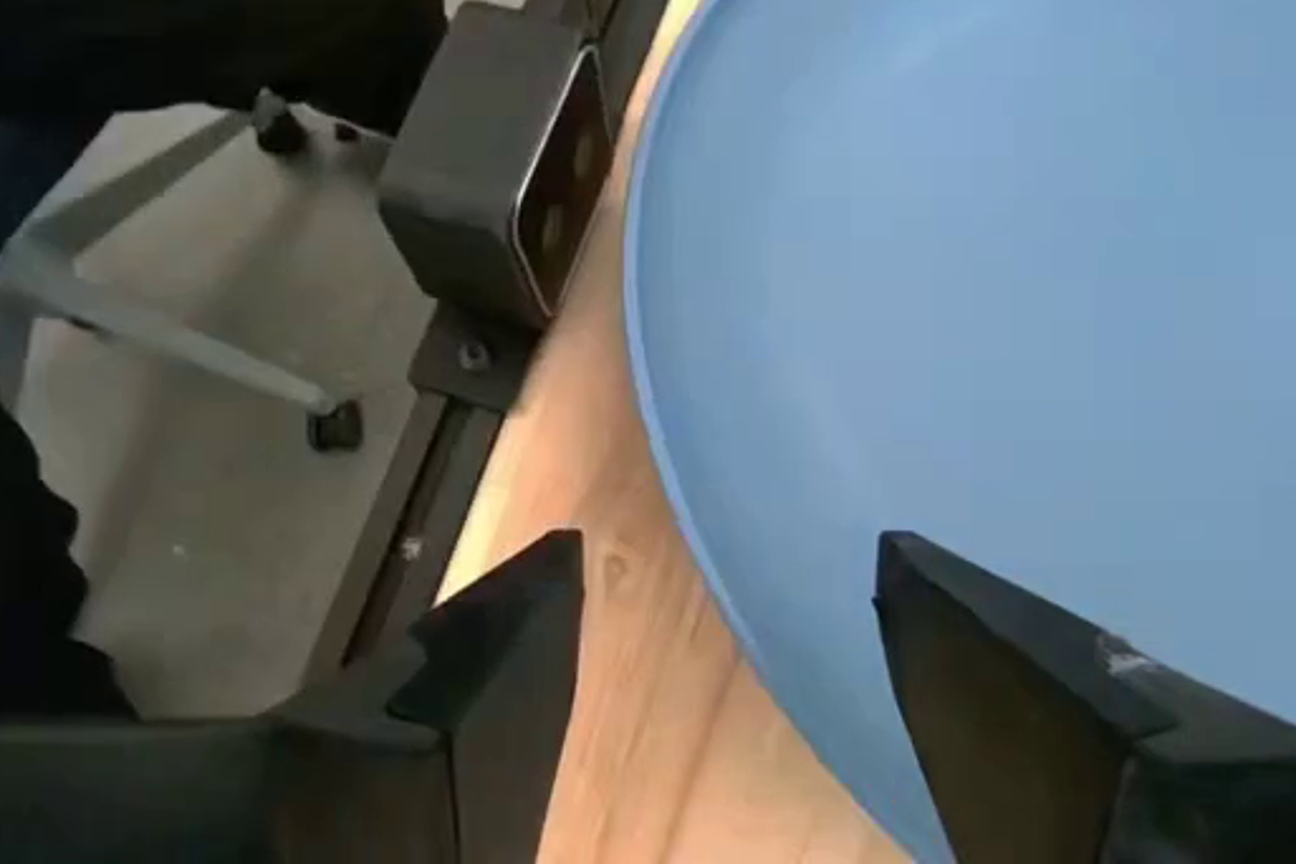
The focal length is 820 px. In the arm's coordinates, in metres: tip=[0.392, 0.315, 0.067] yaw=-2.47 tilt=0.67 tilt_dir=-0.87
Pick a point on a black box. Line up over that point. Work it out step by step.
Black box: at (493, 155)
Going straight down, the gripper lands at: (710, 596)
Gap right in the image ≈ -0.039 m
Gap up in the image ≈ 0.070 m
Image right, in the arm's axes = (cos(yaw), sin(yaw)) = (cos(-2.47), sin(-2.47)) = (-0.783, -0.622)
Image up, in the arm's axes = (-sin(yaw), cos(yaw)) = (0.622, -0.783)
Move = gap right × image right + gap up × image up = -0.039 × (-0.783, -0.622) + 0.070 × (0.622, -0.783) = (0.074, -0.031) m
New position = tip + move = (0.392, 0.315) + (0.074, -0.031) = (0.466, 0.284) m
Length of the move = √(0.074² + (-0.031)²) = 0.080 m
Lined up to begin with (within 0.02 m)? 0.080 ≥ 0.02, so no
